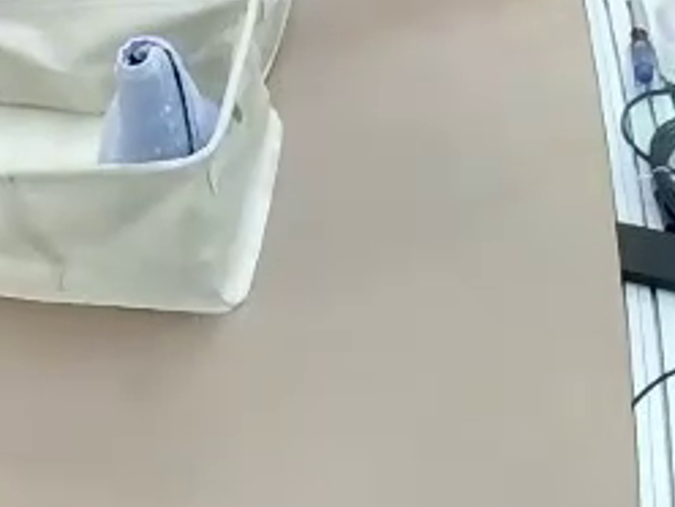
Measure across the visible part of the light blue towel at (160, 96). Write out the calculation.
True span ≈ 7.4 cm
Edges: (160, 39), (160, 159)
Span in pixels = 159 - 39 = 120 px
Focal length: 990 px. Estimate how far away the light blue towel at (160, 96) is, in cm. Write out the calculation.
Distance = focal length × true span / span in pixels = 990 × 7.4 / 120 = 61.0 cm
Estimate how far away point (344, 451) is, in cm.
60.9
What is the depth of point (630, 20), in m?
1.084
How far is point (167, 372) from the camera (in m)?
0.661
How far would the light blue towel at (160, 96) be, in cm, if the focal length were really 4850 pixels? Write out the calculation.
Distance = focal length × true span / span in pixels = 4850 × 7.4 / 120 = 299.1 cm
